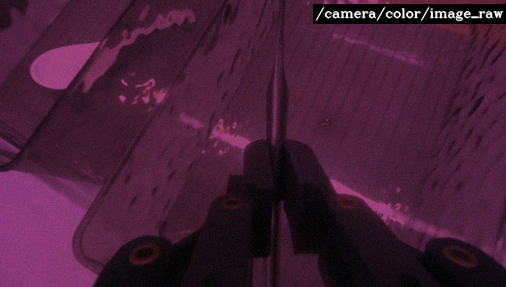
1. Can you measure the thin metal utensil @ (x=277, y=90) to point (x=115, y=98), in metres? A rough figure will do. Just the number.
0.12
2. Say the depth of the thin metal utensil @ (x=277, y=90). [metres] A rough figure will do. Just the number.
0.09
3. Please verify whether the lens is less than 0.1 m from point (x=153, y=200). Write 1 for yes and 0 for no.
0
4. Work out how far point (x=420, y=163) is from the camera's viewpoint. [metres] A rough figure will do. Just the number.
0.18
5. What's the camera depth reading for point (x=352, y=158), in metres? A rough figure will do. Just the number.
0.18
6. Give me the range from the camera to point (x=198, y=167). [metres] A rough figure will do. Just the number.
0.19
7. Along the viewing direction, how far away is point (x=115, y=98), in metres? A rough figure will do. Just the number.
0.16
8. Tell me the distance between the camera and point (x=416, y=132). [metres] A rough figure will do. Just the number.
0.18
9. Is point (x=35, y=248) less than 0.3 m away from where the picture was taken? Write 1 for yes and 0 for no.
1
